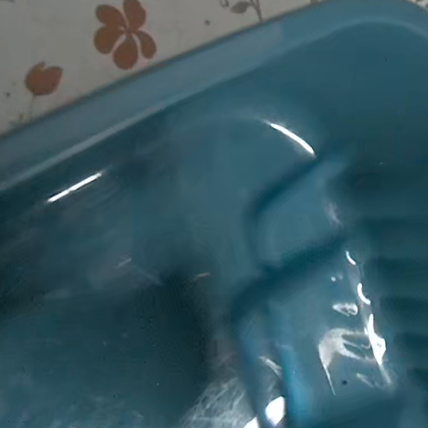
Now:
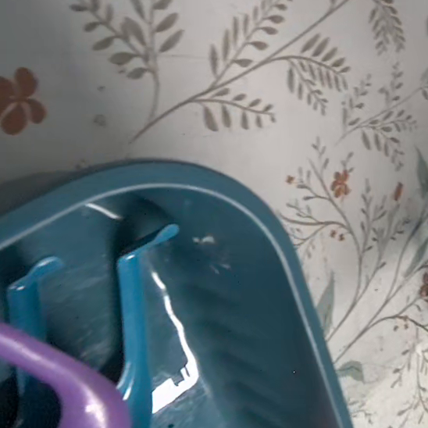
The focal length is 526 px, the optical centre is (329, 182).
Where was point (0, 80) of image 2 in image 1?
[109, 9]
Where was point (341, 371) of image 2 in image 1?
out of view
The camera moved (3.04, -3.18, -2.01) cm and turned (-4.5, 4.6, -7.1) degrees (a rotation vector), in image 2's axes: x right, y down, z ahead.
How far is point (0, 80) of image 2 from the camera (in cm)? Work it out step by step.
In image 1: (109, 9)
Lens distortion: small, but non-square pixels can throw off triangulation
Depth by eye ~ 14.4 cm
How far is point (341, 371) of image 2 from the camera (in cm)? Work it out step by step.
In image 1: out of view, so can't triangulate
Depth by eye ~ 27.0 cm
